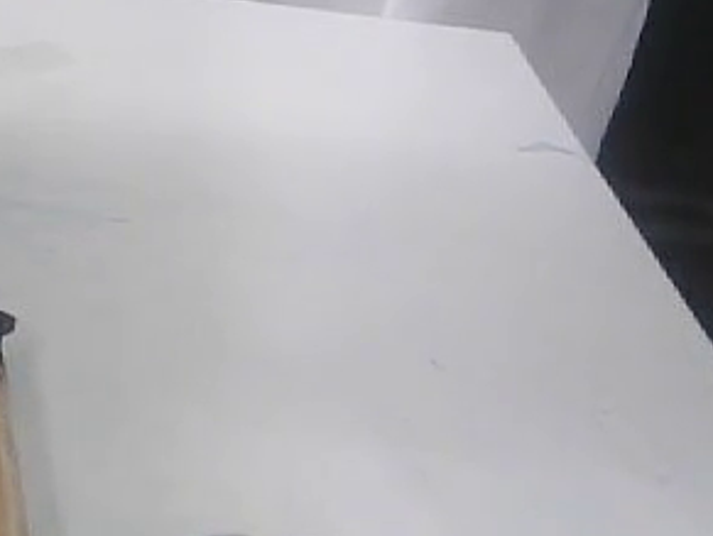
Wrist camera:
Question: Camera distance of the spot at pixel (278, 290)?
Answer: 48.2 cm

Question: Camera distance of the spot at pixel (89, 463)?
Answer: 37.4 cm

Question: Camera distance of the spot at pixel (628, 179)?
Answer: 233.4 cm

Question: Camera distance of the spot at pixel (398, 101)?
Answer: 67.1 cm

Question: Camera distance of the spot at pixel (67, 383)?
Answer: 40.7 cm

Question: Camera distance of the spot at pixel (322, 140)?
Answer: 61.0 cm

